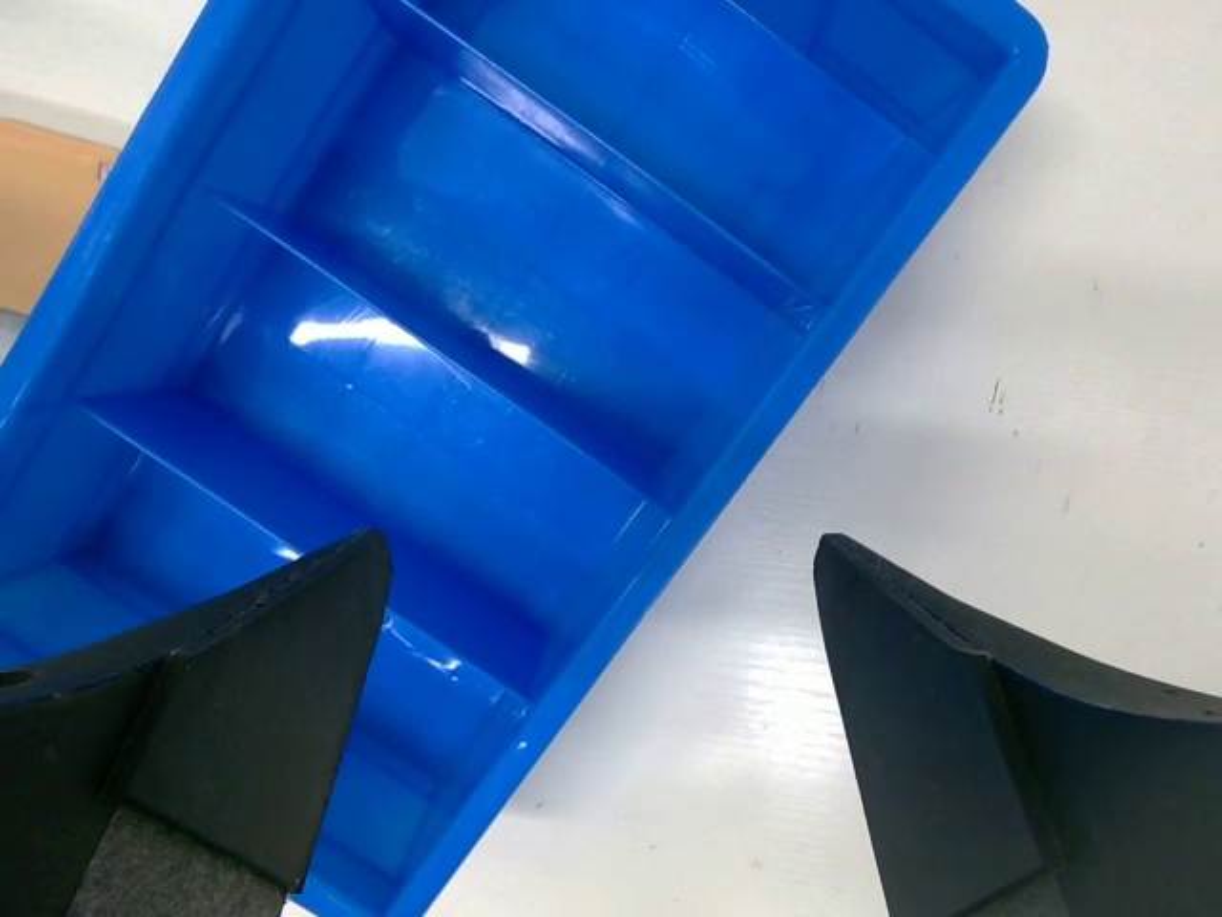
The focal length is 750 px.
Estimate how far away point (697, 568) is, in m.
0.311
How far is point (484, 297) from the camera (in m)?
0.292
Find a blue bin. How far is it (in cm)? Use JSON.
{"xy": [485, 281], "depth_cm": 29.1}
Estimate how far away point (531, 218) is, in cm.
28.8
